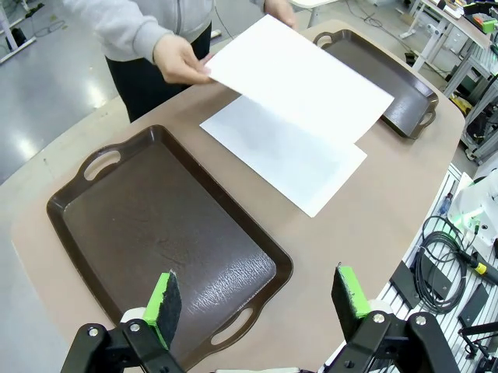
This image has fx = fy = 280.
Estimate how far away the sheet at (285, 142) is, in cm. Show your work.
Physical size ≈ 29.6 cm
Endpoints: (235, 101), (340, 187)
Apparent size = √((340 - 235)² + (187 - 101)²) = 136 px
Depth = focal length × physical size / apparent size = 280 × 29.6 / 136 = 60.9 cm
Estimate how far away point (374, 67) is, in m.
0.747
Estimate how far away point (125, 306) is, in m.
0.394
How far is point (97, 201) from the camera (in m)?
0.470
